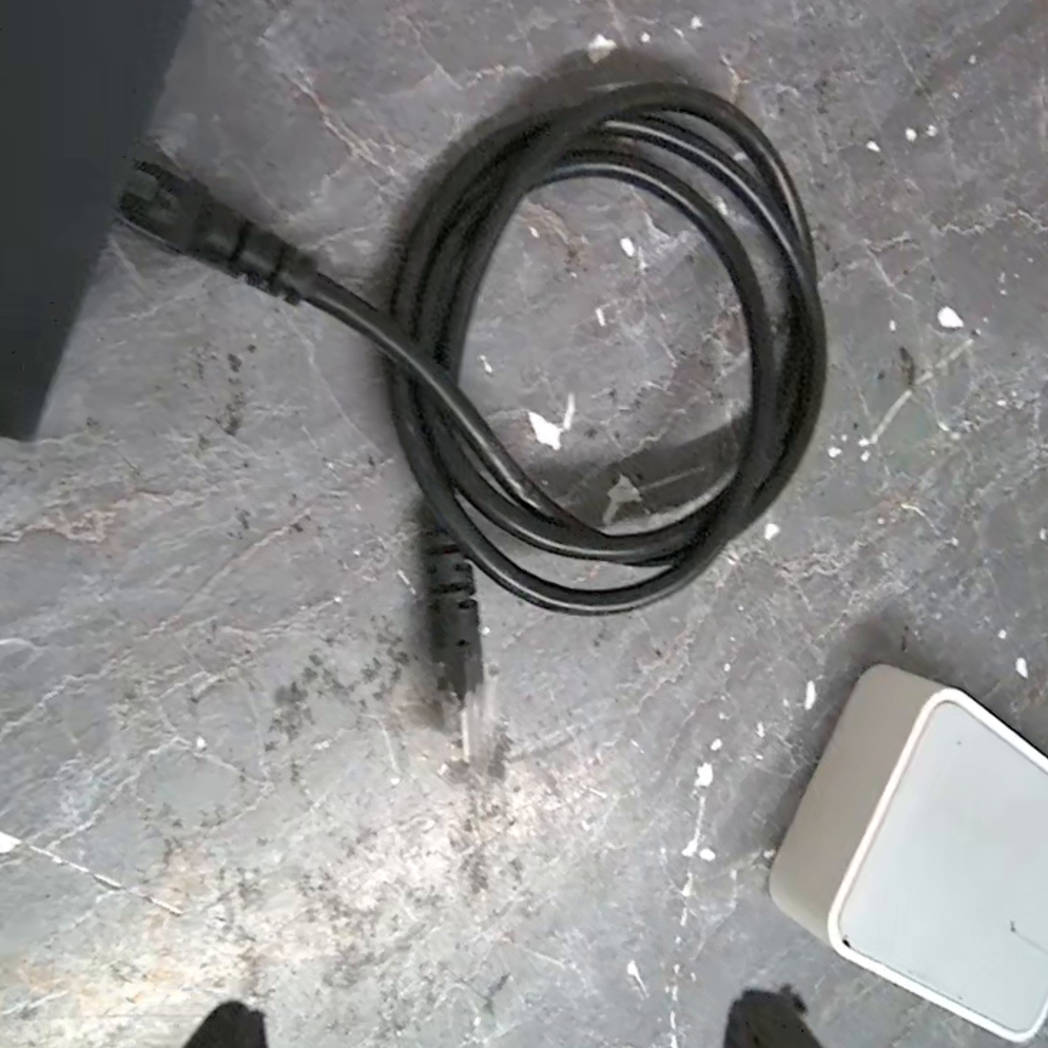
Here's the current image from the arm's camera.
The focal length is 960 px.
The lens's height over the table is 18.4 centimetres.
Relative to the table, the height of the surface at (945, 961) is 2.2 centimetres.
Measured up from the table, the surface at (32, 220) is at 2.5 centimetres.
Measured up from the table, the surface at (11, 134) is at 2.5 centimetres.
